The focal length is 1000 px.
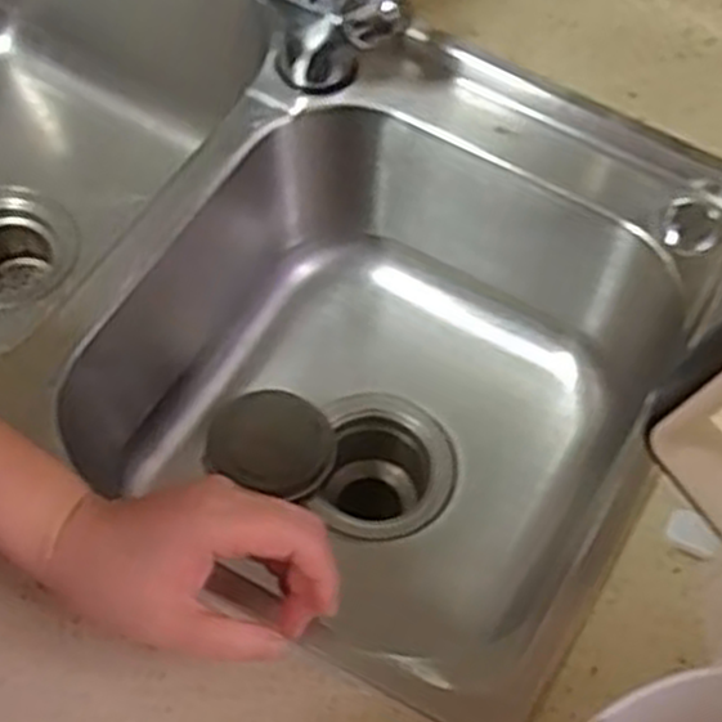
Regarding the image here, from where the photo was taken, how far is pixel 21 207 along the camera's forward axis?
840 mm

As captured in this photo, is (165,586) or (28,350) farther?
(28,350)

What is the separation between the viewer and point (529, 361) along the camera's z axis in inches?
28.20

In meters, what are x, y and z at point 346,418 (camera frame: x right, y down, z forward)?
(-0.010, 0.043, 0.721)

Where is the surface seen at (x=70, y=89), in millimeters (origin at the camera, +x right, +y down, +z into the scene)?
(-237, -216, 887)

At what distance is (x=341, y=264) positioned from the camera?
755 millimetres

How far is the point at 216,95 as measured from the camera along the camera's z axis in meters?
0.827

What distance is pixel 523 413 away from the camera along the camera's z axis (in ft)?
2.339

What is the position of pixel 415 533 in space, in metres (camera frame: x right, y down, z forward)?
(0.036, 0.116, 0.660)

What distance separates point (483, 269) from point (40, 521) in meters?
0.393

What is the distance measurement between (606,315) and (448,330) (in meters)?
0.115

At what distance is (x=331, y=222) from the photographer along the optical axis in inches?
29.26

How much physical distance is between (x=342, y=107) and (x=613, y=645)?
1.255ft

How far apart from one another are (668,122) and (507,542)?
284 mm

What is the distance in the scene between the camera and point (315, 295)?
762mm

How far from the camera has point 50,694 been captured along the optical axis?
17.84 inches

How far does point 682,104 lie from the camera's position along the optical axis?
66.7cm

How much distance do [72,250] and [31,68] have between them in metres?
0.167

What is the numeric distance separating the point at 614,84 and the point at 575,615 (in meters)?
0.362
